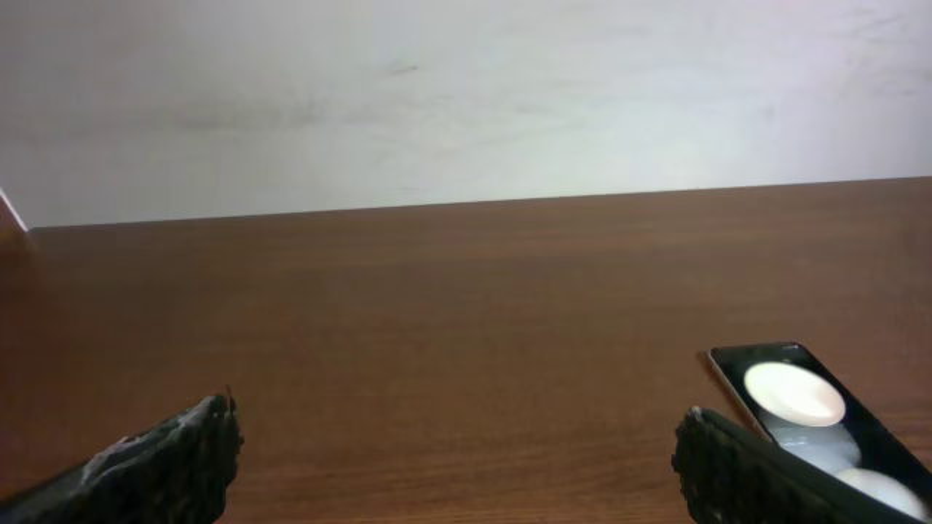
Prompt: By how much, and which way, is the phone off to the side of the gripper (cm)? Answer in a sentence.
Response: Lining my fingers up with the phone takes a sideways move of 22.6 cm to the right.

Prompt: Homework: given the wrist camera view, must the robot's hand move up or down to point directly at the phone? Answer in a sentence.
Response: For pointing at the phone, the required shift in the wrist image is down.

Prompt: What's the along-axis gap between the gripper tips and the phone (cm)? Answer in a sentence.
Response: The forward offset of the phone from the gripper's fingertips along the tool axis is 13.0 cm.

